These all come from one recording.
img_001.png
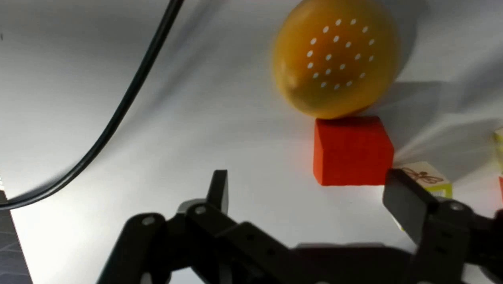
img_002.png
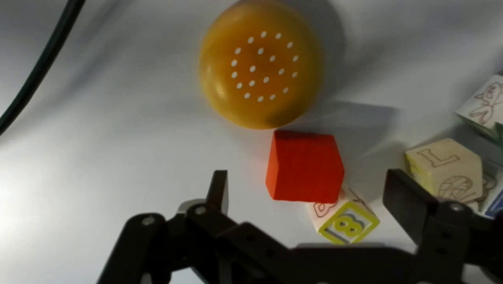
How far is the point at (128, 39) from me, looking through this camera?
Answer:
0.164 meters
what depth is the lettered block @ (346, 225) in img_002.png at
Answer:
0.194 meters
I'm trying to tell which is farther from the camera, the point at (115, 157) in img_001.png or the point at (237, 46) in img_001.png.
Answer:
The point at (115, 157) in img_001.png
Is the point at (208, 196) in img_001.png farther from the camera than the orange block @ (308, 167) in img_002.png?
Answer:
No
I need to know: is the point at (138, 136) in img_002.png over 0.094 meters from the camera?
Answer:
Yes
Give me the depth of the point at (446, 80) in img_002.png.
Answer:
0.184 meters
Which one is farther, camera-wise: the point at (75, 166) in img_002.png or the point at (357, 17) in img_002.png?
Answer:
The point at (75, 166) in img_002.png
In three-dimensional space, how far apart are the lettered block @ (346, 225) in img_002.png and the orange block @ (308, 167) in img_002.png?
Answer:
0.055 meters
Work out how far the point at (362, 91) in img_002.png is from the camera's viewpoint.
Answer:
0.185 meters
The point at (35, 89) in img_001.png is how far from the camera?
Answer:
0.195 meters
